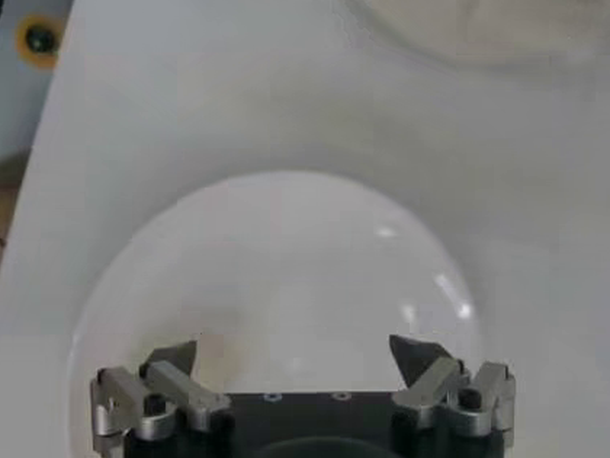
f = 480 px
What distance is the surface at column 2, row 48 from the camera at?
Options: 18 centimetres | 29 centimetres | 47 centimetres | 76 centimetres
76 centimetres
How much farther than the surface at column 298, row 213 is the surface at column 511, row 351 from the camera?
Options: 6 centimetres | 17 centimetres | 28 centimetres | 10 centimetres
6 centimetres
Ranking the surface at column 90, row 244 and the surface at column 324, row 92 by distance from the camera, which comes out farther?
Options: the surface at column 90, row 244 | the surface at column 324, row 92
the surface at column 324, row 92
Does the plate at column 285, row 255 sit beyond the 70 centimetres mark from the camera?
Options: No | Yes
No
